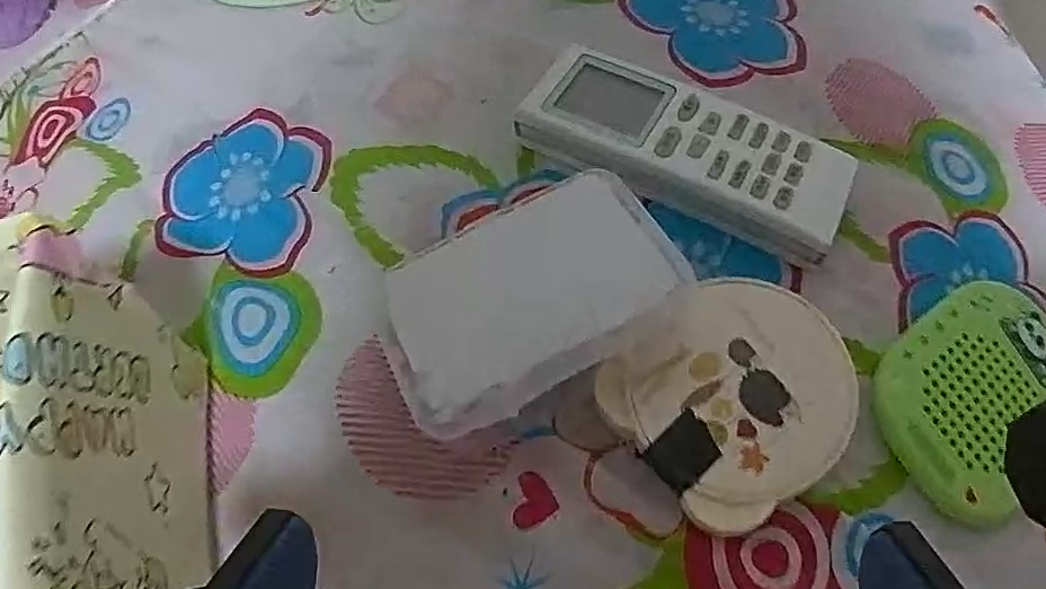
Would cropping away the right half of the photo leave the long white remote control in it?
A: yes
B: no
B
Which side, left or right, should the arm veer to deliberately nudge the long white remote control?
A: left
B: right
B
